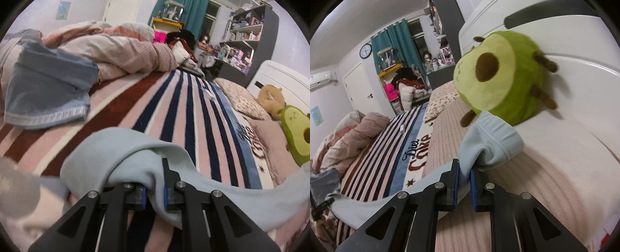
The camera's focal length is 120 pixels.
Question: Is the camera more than 1000 mm away from the heaped pink quilt near 120,52?
Answer: no

Question: Is the bed near 174,101 at less than 200 mm from the camera?
Answer: no

Question: Depth estimate for point 208,52, please. Answer in millimetres. Reply in plain English.
Answer: The z-distance from the camera to point 208,52 is 1931 mm.

Question: Find the depth of point 220,122. Answer in millimetres. Reply in plain English.
Answer: The estimated depth of point 220,122 from the camera is 441 mm.

Question: Straight-line distance, the heaped pink quilt near 120,52 to the bed near 174,101, in millimetres? Reply in plain English.
Answer: The heaped pink quilt near 120,52 and the bed near 174,101 are 313 mm apart.

